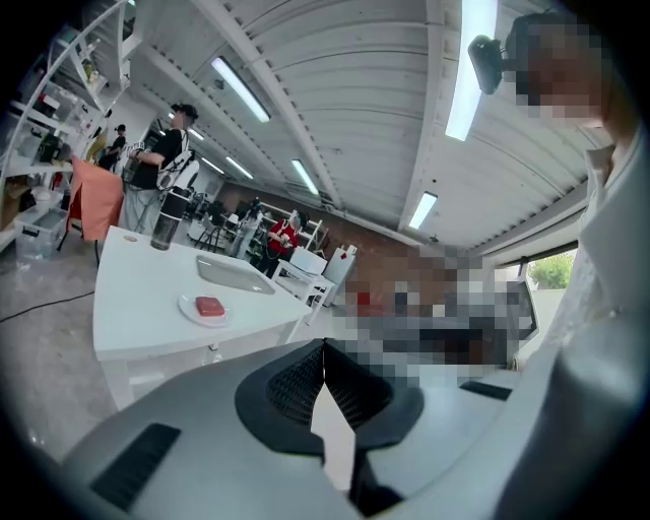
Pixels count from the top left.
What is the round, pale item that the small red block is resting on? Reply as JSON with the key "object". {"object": "plate"}
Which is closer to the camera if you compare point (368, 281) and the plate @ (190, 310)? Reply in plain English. The plate @ (190, 310) is nearer.
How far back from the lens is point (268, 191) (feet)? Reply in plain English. 16.8 feet from the camera.
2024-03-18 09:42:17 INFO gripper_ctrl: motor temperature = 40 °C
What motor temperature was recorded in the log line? The recorded motor temperature was 40 °C.
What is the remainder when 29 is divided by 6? The remainder is 5.
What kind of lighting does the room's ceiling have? The ceiling has bright, elongated white light fixtures.
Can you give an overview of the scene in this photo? A fisheye view shows a workshop-like room with white tables, shelving on the left and a ribbed white ceiling. Several people are around the room, and a dark gripper is in the foreground. Parts of the image on the right have been pixelated.
